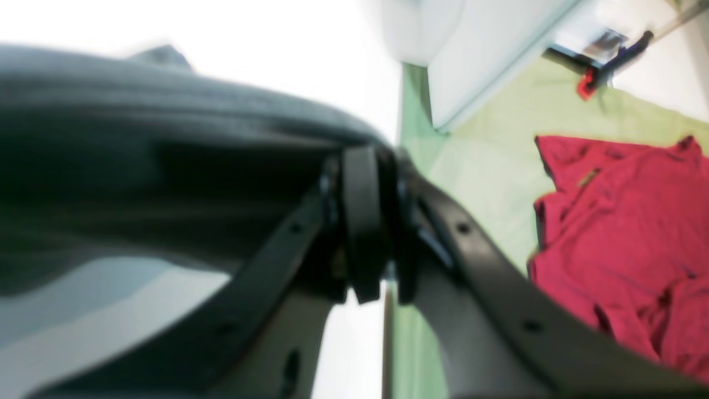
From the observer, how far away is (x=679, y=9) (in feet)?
2.916

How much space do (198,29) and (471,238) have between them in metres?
0.426

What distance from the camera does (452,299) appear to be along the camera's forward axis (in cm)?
7.4

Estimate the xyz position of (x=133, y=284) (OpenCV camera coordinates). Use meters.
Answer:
(-0.176, 0.069, 0.315)

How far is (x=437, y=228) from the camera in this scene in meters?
0.083

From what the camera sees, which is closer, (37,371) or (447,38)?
(37,371)

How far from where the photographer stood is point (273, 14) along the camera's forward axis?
1.481ft

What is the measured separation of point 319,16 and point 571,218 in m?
0.428

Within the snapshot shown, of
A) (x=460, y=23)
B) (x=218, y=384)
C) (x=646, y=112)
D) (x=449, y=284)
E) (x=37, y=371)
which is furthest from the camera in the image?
(x=646, y=112)

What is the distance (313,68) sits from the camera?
44.6 centimetres

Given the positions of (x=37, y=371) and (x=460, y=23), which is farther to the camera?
(x=460, y=23)

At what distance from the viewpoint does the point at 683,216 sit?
601 millimetres

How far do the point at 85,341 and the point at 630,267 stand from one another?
63.0cm

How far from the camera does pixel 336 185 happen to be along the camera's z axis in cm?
10.2

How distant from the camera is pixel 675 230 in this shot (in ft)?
1.895

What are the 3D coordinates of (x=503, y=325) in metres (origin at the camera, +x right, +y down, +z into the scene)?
(0.023, 0.019, 0.056)

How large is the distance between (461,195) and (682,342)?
399mm

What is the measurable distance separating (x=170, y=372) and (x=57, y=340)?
314 millimetres

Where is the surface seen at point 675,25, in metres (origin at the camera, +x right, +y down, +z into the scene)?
(0.781, -0.425, 0.848)

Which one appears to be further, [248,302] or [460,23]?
[460,23]

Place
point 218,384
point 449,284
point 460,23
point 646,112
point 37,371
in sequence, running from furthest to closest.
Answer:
point 646,112 > point 460,23 > point 37,371 > point 449,284 > point 218,384

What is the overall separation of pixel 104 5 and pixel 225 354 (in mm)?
448

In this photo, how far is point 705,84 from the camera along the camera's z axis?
81.2 cm
